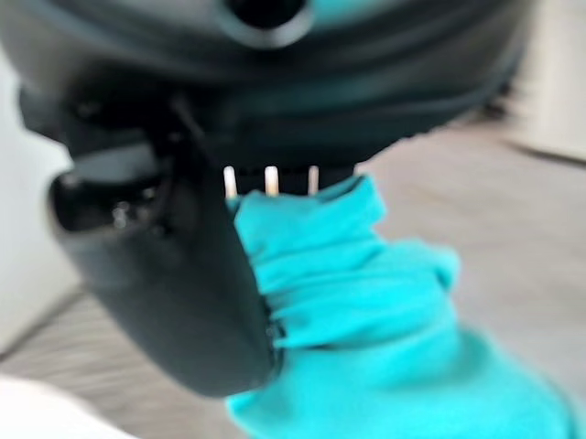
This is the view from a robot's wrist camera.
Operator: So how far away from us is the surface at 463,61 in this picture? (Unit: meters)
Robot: Around 0.068 m.
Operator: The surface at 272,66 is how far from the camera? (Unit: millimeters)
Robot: Around 64 mm.
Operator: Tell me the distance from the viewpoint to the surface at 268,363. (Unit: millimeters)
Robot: Around 112 mm.
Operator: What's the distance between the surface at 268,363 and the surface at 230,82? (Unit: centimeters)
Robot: Around 10.1 cm.
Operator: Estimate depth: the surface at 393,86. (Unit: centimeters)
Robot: Around 6.6 cm.
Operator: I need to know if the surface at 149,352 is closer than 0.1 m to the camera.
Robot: Yes.
